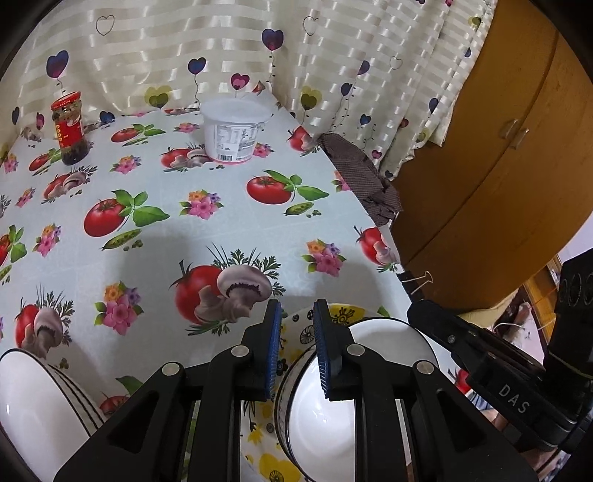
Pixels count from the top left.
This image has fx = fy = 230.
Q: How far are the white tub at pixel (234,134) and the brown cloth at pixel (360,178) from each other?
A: 45.9 centimetres
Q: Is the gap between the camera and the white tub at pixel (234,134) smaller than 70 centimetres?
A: Yes
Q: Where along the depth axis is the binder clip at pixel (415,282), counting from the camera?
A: 31.1 centimetres
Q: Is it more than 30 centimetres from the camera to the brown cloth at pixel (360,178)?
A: Yes
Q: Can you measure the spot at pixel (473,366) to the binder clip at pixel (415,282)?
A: 25.1 centimetres
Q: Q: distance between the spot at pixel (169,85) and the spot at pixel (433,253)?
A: 111.0 centimetres
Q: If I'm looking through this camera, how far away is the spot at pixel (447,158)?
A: 70.4 centimetres
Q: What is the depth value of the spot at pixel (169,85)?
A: 37.4 centimetres
